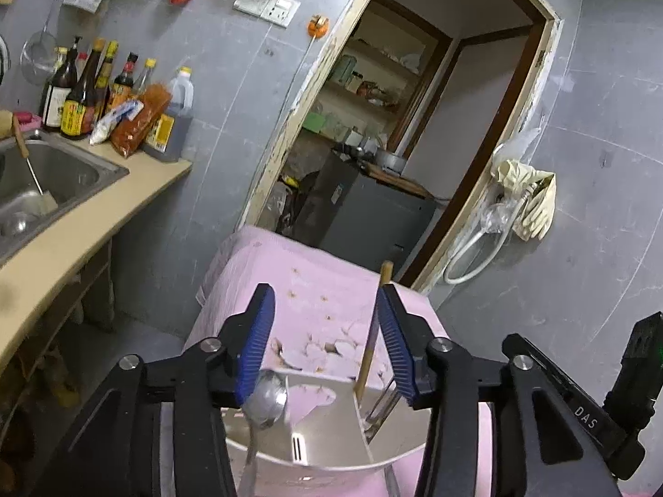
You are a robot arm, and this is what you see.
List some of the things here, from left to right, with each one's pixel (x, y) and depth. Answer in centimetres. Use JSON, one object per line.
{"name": "brown food bag", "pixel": [127, 136], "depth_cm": 55.3}
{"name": "gray refrigerator", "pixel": [348, 215], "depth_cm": 127.4}
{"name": "white rubber glove", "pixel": [536, 218], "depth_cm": 70.6}

